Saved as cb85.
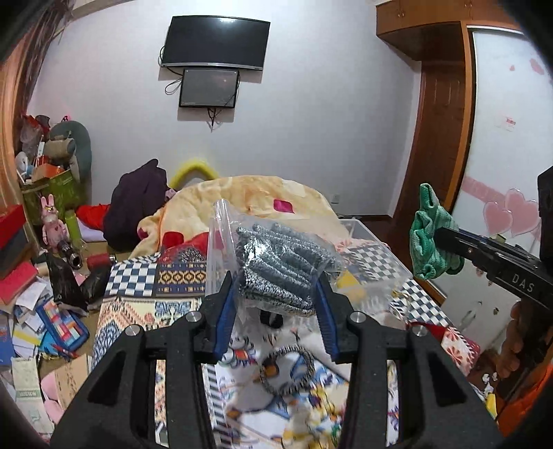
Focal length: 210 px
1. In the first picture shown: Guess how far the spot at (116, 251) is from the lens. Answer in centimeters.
about 68.5 centimetres
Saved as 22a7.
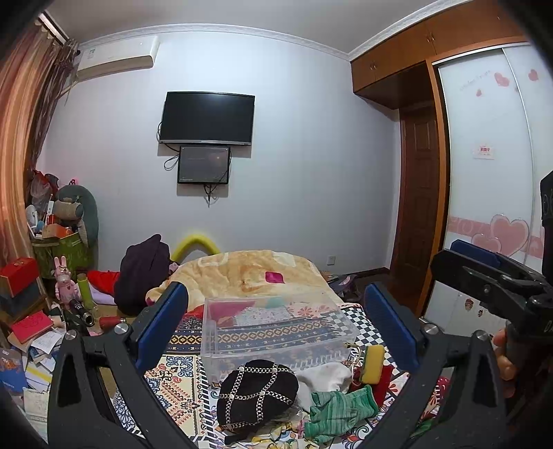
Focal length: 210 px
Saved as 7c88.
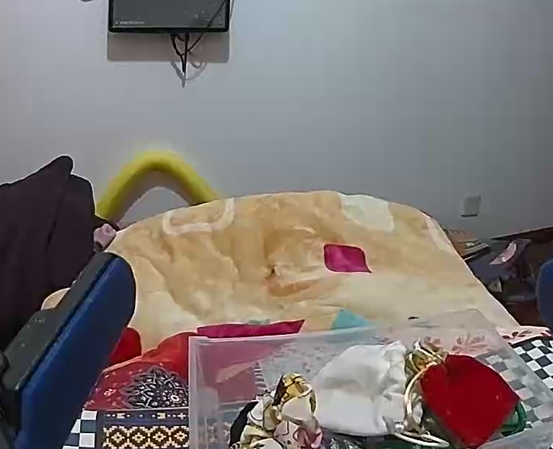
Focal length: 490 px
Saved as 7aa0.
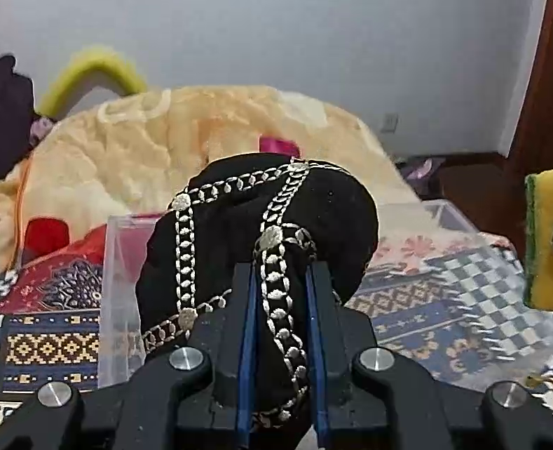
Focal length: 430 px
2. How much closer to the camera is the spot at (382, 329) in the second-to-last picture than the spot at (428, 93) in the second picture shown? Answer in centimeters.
99.3 centimetres
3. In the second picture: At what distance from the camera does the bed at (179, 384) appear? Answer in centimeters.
about 24.2 centimetres
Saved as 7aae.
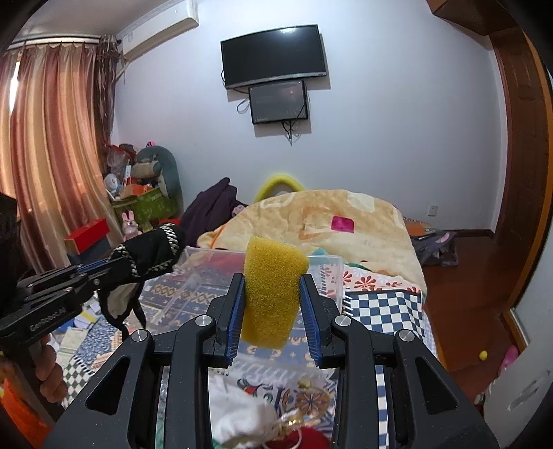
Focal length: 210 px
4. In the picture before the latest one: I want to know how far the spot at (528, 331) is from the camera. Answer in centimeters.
about 31.3 centimetres
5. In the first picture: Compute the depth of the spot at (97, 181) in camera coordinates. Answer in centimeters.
about 121.4 centimetres
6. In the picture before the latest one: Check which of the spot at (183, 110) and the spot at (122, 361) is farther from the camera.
the spot at (183, 110)
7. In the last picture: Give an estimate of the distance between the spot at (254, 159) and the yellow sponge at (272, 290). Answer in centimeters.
about 157.5 centimetres
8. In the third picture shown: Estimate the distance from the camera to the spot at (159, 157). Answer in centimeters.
about 162.8 centimetres
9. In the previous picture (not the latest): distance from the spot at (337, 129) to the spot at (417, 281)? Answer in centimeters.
about 59.8 centimetres
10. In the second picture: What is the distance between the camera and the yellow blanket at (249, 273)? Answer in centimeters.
about 92.2 centimetres
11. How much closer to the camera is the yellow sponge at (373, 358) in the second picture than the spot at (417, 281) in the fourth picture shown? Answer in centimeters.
11.0 centimetres
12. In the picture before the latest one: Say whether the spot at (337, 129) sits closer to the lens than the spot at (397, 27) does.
yes
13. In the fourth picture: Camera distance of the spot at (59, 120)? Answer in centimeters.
about 140.5 centimetres
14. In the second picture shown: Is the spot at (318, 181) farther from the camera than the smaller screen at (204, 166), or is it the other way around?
the spot at (318, 181)
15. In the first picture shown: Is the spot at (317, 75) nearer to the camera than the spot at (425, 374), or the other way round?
the spot at (425, 374)
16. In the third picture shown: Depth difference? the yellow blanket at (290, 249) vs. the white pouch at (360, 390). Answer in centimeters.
about 59.1 centimetres
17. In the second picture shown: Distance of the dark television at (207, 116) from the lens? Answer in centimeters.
about 143.5 centimetres
